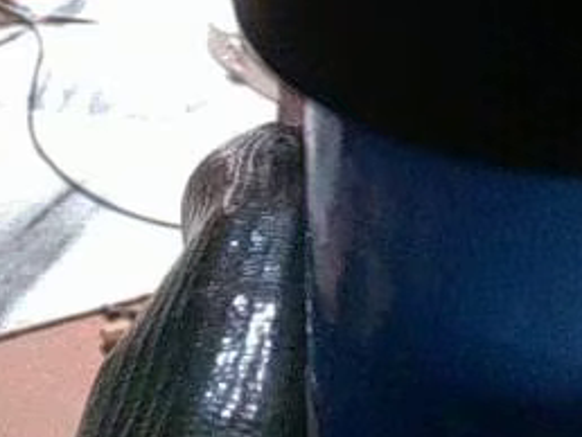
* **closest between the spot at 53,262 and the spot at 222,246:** The spot at 222,246
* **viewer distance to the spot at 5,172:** 125.2 cm
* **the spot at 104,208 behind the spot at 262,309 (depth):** 116.0 cm
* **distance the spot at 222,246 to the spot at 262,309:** 0.6 cm
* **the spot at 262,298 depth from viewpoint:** 6.4 cm
